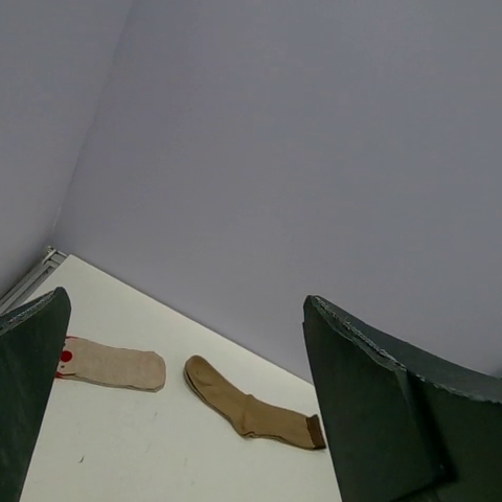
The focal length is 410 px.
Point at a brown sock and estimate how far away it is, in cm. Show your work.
Position in the image: (252, 417)
Opposite edges: (185, 378), (323, 448)
Span in the image = sqrt((323 - 185)**2 + (448 - 378)**2) = 155 px
True span ~ 30.6 cm
Depth = focal length * true span / span in the image = 410 * 30.6 / 155 = 80.9 cm
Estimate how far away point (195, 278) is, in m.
0.860
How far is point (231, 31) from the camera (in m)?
0.619
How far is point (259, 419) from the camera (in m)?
0.771
